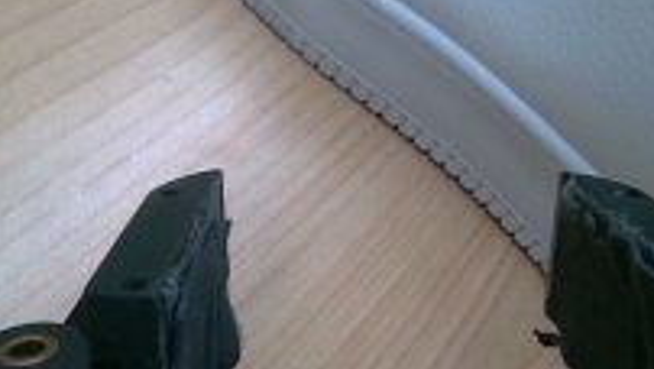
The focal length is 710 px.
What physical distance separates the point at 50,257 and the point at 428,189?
0.090 m

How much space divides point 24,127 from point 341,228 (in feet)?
0.237

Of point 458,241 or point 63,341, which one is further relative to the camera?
point 458,241

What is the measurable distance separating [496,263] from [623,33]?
0.065 meters

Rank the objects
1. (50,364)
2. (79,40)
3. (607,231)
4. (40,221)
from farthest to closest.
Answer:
(79,40) → (40,221) → (607,231) → (50,364)

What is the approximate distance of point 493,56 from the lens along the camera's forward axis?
14.9cm

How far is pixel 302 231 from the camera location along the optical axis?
16.0 cm

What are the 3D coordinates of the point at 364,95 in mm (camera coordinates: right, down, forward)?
(9, -22, 176)

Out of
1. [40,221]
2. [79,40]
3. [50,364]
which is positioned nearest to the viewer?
[50,364]

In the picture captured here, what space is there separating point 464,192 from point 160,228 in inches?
4.31

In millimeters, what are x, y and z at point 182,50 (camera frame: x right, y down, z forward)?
(-34, -32, 169)

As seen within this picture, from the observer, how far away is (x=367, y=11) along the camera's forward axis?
15.9 centimetres

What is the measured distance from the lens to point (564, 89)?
143 mm

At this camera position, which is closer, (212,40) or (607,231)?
(607,231)

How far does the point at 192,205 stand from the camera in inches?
3.67

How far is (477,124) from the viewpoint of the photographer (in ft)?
0.529

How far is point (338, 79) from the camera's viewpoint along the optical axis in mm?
178

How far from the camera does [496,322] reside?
168 mm

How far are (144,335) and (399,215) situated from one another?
0.106 meters

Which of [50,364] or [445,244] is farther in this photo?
[445,244]

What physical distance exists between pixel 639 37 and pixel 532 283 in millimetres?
69

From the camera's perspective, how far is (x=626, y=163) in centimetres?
14.2

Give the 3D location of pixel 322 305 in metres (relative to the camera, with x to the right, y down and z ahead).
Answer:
(-0.001, 0.027, 0.154)
